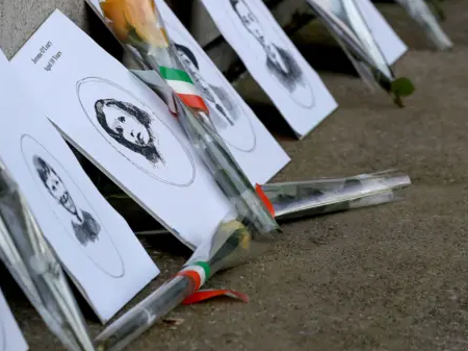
Measure the straight-line distance from the white card with photo seen at x=55, y=184 to the folded cellophane cone seen at x=334, y=194. [cm] No need to be exact. Spell it out. Answer: Thirty-five centimetres
Estimate the distance between the camera and the folded cellophane cone seen at x=334, y=194. [cm] No need to be exact. Spell it out. Answer: One hundred forty-six centimetres
Looking at this photo, what's the depth of the white card with photo seen at x=55, y=184? [cm] No need to be exact. Spell it out. Answer: One hundred twenty-seven centimetres
